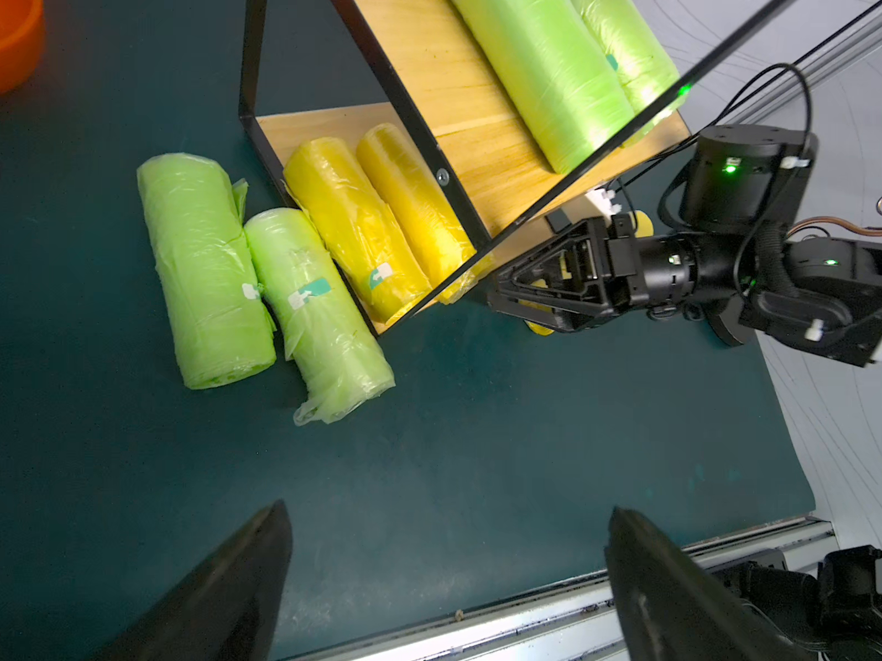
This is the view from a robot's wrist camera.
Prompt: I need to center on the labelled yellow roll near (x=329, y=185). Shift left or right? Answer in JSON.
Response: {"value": "left"}

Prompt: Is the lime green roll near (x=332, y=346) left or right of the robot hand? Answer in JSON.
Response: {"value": "left"}

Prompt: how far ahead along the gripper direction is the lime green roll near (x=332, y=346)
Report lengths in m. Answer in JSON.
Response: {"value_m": 0.15}

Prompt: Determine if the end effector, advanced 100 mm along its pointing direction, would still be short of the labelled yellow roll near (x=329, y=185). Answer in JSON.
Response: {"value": true}

